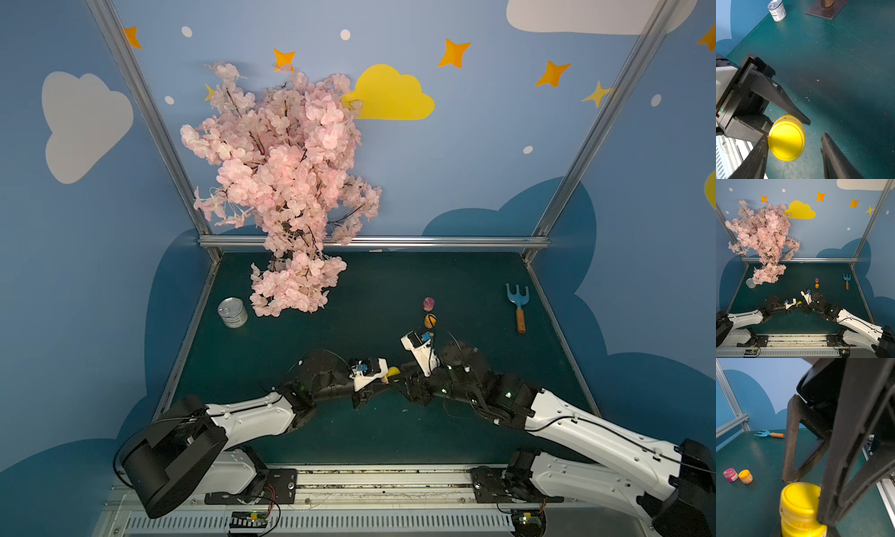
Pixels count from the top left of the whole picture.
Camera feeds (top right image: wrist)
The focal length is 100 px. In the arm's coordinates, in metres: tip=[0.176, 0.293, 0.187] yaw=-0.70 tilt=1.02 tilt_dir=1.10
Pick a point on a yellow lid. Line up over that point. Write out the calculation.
Yellow lid: pixel (786, 138)
Where the gripper would land: (793, 141)
Error right in the image ≈ -0.001 m
Error up in the image ≈ 0.002 m
Image right, in the arm's axes = (cos(yaw), sin(yaw)) = (cos(-0.70), sin(-0.70)) = (0.765, -0.644)
Image up, in the arm's axes = (-sin(yaw), cos(yaw)) = (0.644, 0.765)
Move = error right × image right + error up × image up = -0.001 × (0.765, -0.644) + 0.002 × (0.644, 0.765) = (0.001, 0.002) m
Target = tip + move = (0.176, 0.293) + (0.001, 0.002) = (0.177, 0.295) m
Length of the move = √(0.001² + 0.002²) = 0.002 m
Lined up to begin with (within 0.02 m)? 0.002 < 0.02, so yes
